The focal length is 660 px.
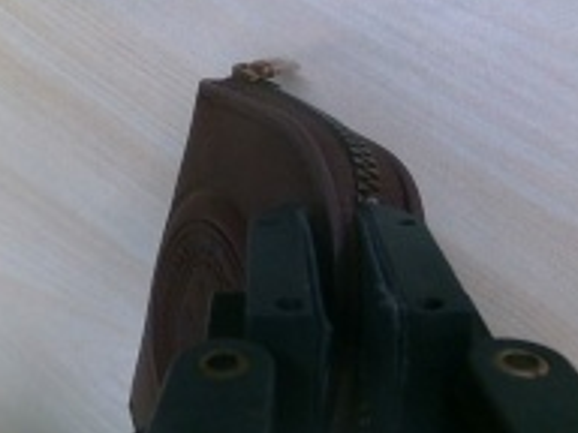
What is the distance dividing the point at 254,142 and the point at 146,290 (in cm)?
8.7

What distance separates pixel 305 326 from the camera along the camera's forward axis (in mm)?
77

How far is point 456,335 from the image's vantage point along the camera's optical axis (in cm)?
7.7

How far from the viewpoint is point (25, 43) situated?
0.199 meters

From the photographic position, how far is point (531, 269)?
193mm

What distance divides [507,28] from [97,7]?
0.120 meters

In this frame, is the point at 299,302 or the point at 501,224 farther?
the point at 501,224

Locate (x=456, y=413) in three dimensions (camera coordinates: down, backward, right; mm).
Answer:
(23, -75, 19)

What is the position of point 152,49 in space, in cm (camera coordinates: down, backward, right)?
(-5.0, -19.5, -4.1)

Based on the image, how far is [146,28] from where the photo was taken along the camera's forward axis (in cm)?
19.5

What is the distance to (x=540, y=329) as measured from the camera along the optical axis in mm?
195

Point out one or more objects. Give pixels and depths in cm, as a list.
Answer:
- pouch (233, 187): 14.0 cm

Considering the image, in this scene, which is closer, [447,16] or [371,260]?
[371,260]

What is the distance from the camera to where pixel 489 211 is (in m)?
0.192

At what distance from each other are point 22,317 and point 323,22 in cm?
13.3

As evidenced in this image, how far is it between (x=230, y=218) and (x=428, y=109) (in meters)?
0.079

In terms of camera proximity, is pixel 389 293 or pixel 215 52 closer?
pixel 389 293

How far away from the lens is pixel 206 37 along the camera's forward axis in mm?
193
